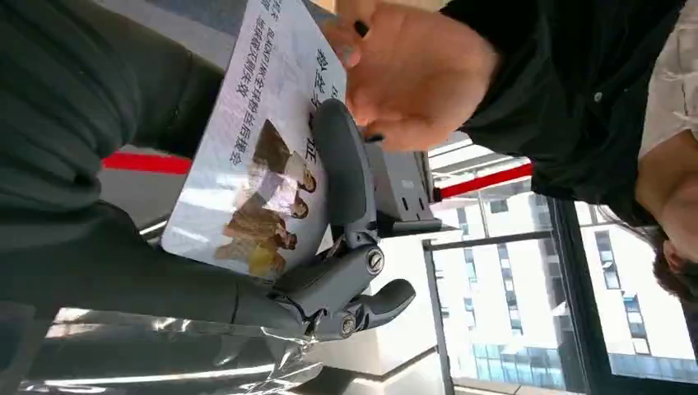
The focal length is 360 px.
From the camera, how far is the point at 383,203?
1280 millimetres

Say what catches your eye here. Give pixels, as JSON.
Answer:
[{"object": "white printed photo card", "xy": [264, 140]}]
